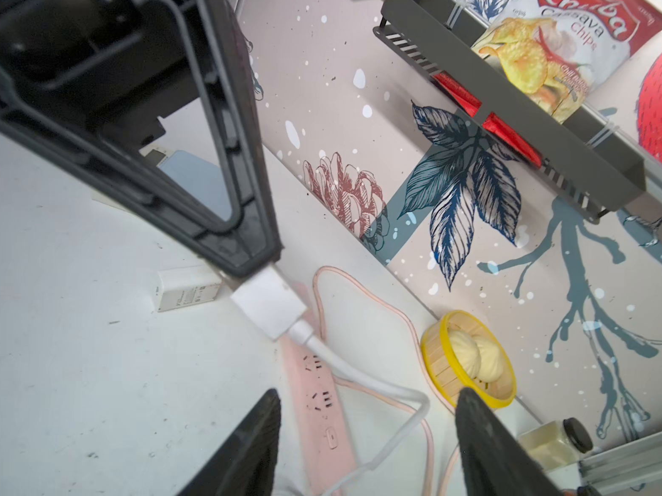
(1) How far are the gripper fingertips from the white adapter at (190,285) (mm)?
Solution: 297 mm.
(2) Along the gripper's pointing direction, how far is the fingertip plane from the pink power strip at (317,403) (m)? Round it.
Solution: 0.15 m.
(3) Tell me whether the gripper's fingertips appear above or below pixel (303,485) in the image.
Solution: Above.
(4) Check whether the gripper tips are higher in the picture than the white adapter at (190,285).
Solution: No.
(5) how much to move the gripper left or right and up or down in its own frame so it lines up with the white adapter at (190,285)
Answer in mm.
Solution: Left by 200 mm, then down by 96 mm.
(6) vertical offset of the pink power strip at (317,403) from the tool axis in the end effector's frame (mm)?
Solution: Down by 210 mm.
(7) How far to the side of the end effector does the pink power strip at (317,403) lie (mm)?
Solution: Left by 59 mm.
